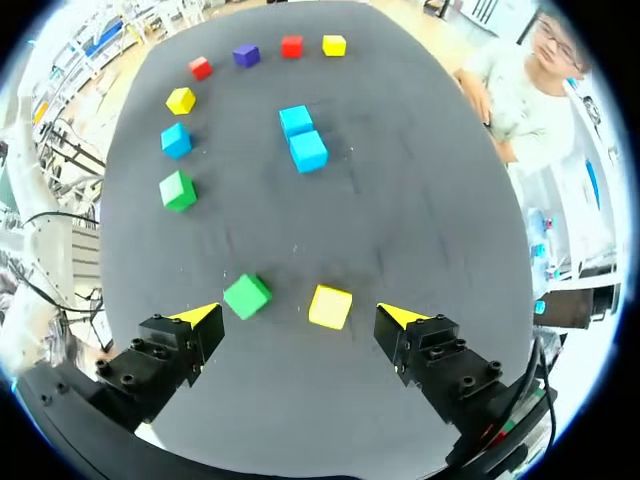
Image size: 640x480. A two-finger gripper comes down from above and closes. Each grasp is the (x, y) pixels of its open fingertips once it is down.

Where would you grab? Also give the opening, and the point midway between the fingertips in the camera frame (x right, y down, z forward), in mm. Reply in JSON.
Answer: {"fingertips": [[284, 163], [330, 149]], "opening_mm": 52, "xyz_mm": [1, -82, 216]}

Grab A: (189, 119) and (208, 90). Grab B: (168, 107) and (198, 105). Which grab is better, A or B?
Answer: B

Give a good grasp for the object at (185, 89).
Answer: [[161, 123], [205, 87]]

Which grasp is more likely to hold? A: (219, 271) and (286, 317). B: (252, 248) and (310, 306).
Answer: A

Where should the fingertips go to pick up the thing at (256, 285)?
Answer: [[232, 311], [271, 277]]

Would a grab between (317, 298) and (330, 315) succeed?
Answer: No

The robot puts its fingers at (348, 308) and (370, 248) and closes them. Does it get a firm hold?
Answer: No

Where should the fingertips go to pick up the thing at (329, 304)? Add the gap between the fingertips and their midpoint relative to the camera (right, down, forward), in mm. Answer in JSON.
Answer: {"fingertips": [[301, 295], [353, 311]], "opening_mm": 53, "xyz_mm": [20, 67, 189]}

